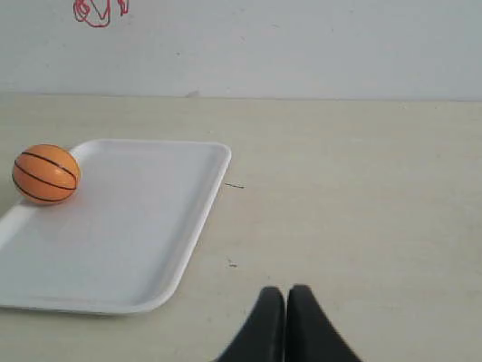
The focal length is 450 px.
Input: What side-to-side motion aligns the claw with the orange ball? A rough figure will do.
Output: left by 9 inches
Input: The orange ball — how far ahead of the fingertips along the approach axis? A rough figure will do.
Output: about 13 inches
